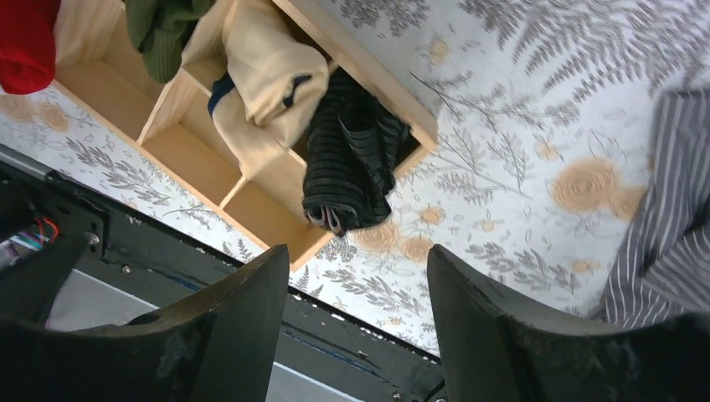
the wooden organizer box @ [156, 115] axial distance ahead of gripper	12.9 cm.
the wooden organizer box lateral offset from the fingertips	Left 14.2 cm.
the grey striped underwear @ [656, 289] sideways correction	Right 23.7 cm.
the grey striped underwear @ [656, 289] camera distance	28.4 cm.
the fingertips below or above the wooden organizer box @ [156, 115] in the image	Below.
